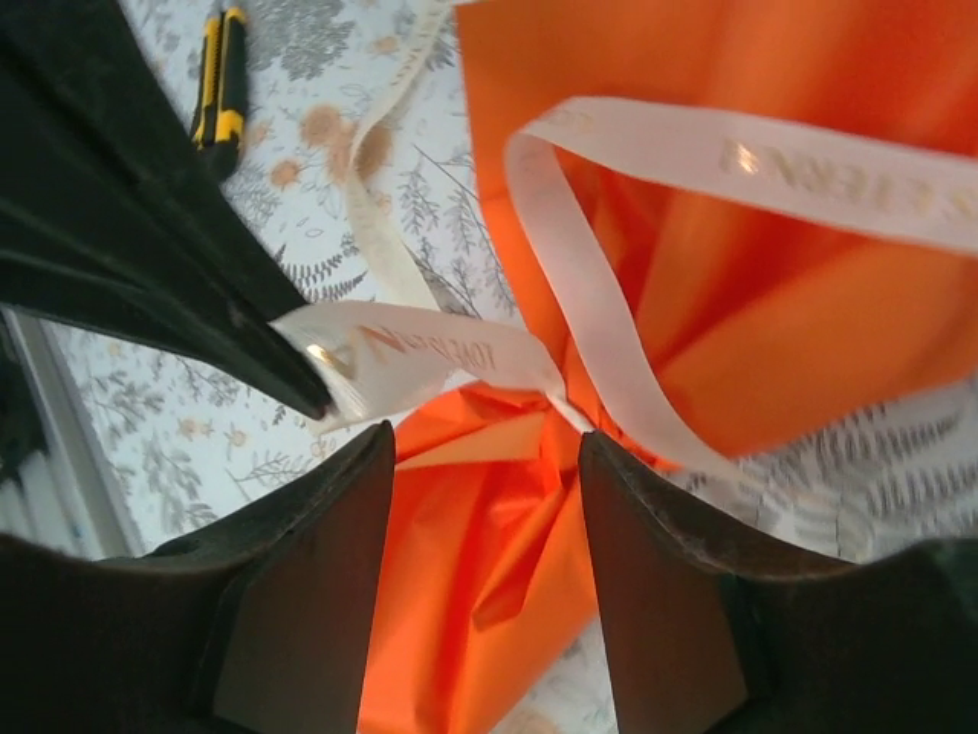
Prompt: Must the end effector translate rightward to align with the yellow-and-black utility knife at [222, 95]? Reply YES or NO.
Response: NO.

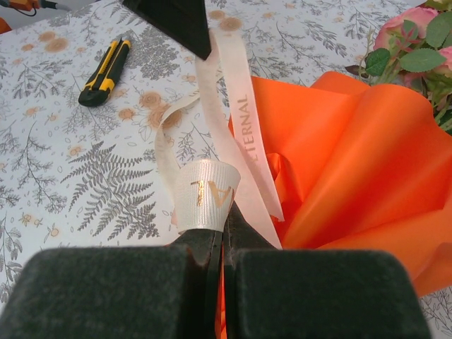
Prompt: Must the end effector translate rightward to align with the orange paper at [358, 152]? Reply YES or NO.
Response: YES.

